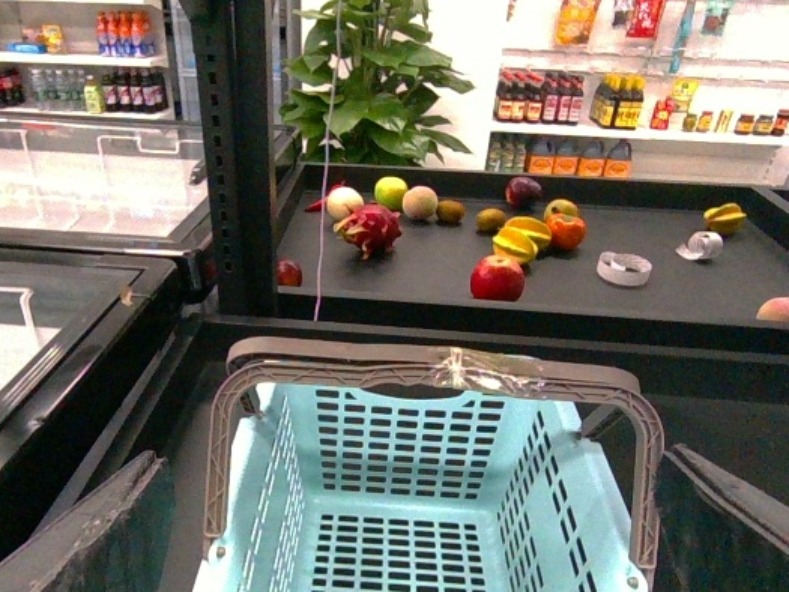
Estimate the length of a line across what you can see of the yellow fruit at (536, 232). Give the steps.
Actual size ≈ 9.4 cm
Edge pixels: (514, 218), (550, 242)
Apparent size = √((550 - 514)² + (242 - 218)²) = 43 px
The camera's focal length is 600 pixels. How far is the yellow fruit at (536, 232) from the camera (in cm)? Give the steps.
Distance = focal length · actual size / apparent size = 600 · 9.4 / 43 = 131.2 cm
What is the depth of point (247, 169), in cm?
80.9
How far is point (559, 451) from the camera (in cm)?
51.7
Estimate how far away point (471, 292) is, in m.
1.145
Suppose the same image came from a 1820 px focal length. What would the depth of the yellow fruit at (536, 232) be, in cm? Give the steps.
Distance = focal length · actual size / apparent size = 1820 · 9.4 / 43 = 397.9 cm
